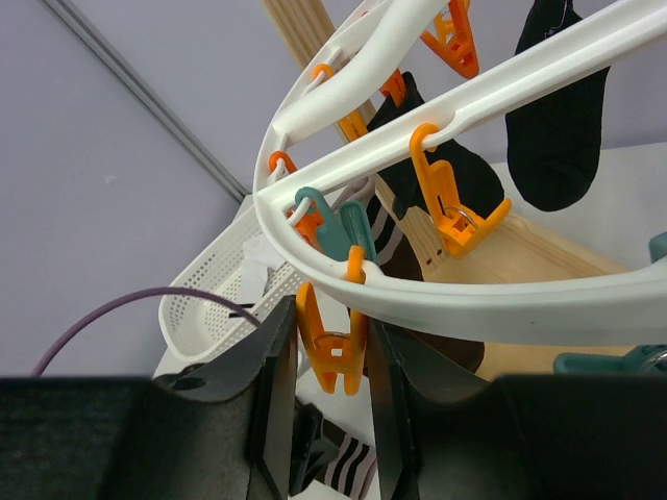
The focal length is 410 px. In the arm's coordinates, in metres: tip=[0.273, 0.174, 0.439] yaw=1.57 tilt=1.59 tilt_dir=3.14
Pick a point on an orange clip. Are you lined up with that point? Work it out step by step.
Orange clip: at (462, 228)
Going straight down, the gripper lands at: (332, 307)
Error right in the image ≈ 0.049 m
Error up in the image ≈ 0.038 m
Image right, in the arm's axes = (cos(yaw), sin(yaw)) = (cos(1.57), sin(1.57)) = (0.001, 1.000)
Image up, in the arm's axes = (-sin(yaw), cos(yaw)) = (-1.000, 0.001)
Move = error right × image right + error up × image up = 0.049 × (0.001, 1.000) + 0.038 × (-1.000, 0.001) = (-0.038, 0.049) m
Target = tip + move = (0.273, 0.174) + (-0.038, 0.049) = (0.235, 0.223) m
Length of the move = √((-0.038)² + 0.049²) = 0.062 m
Lined up (within 0.02 m)? 0.062 ≥ 0.02, so no
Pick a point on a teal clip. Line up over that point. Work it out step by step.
Teal clip: at (335, 242)
Going straight down, the gripper lands at: (332, 307)
Error right in the image ≈ 0.005 m
Error up in the image ≈ 0.025 m
Image right, in the arm's axes = (cos(yaw), sin(yaw)) = (cos(1.57), sin(1.57)) = (0.001, 1.000)
Image up, in the arm's axes = (-sin(yaw), cos(yaw)) = (-1.000, 0.001)
Move = error right × image right + error up × image up = 0.005 × (0.001, 1.000) + 0.025 × (-1.000, 0.001) = (-0.025, 0.005) m
Target = tip + move = (0.273, 0.174) + (-0.025, 0.005) = (0.248, 0.179) m
Length of the move = √((-0.025)² + 0.005²) = 0.025 m
Lined up before moving (within 0.02 m)? 0.025 ≥ 0.02, so no
